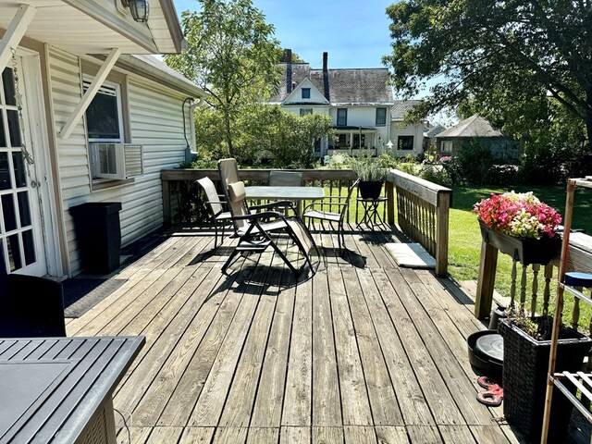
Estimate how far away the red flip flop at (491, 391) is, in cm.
218.2
